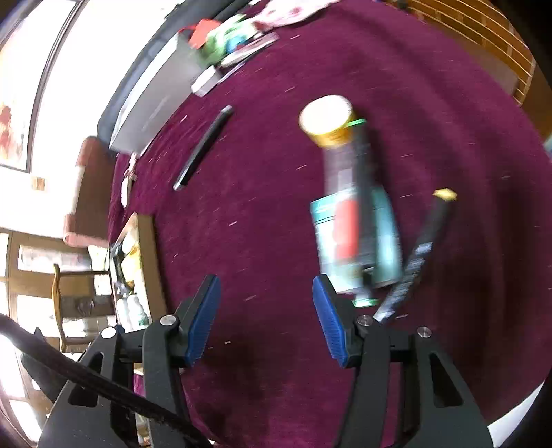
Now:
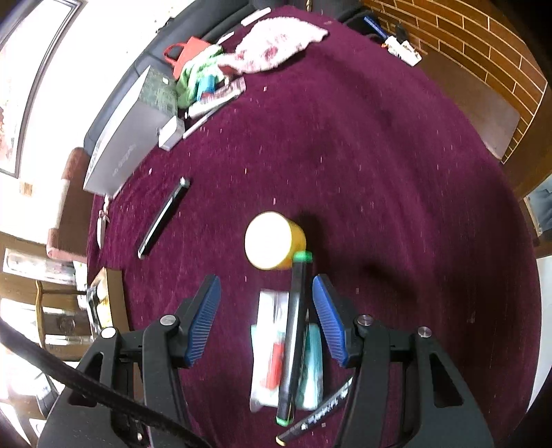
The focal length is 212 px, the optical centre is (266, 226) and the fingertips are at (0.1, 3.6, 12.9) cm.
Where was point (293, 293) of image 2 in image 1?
[357, 154]
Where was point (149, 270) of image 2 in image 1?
[187, 199]
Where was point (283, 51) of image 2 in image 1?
[308, 9]
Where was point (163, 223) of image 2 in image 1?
[204, 150]
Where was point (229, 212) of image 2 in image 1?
[277, 121]
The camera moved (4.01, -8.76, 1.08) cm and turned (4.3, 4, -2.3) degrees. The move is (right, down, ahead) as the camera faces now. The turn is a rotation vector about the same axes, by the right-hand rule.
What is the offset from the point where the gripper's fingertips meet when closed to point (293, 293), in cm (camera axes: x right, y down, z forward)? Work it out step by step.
Same point in image 1: (357, 154)
Lens distortion: too large to triangulate
Depth by eye ≈ 13.6 cm
Right of the camera ≈ 1.7 cm
Down from the camera ≈ 4.5 cm
Offset = (right, down, depth) - fingertips = (1.7, 4.5, 13.6) - (0.1, 3.6, 12.9) = (1.6, 0.9, 0.7) cm
If I closed now, would that point be between the fingertips? yes
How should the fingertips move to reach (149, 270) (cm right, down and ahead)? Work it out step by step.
Same point in image 1: (187, 199)
Lens distortion: too large to triangulate
Depth by eye ≈ 27.9 cm
Right of the camera ≈ -17.7 cm
Down from the camera ≈ 6.6 cm
Offset = (right, down, depth) - fingertips = (-17.7, 6.6, 27.9) - (0.1, 3.6, 12.9) = (-17.8, 3.0, 15.0) cm
If I closed now, would that point be between the fingertips? no
